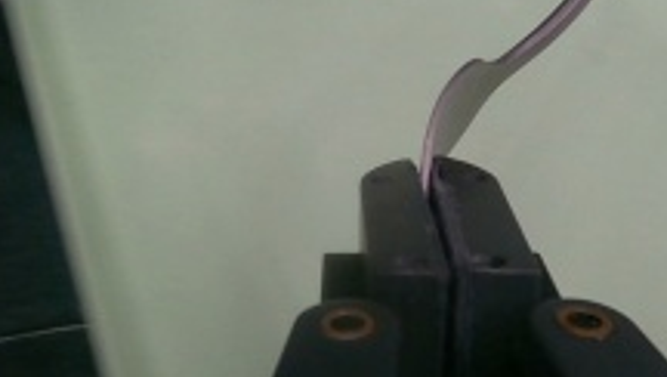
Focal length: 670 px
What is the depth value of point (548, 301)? ~7.7 cm
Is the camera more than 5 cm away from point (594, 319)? yes
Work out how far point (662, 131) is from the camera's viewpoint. ~20.6 cm
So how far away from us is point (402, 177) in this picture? ~11.7 cm
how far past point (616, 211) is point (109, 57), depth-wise ~4.7 cm
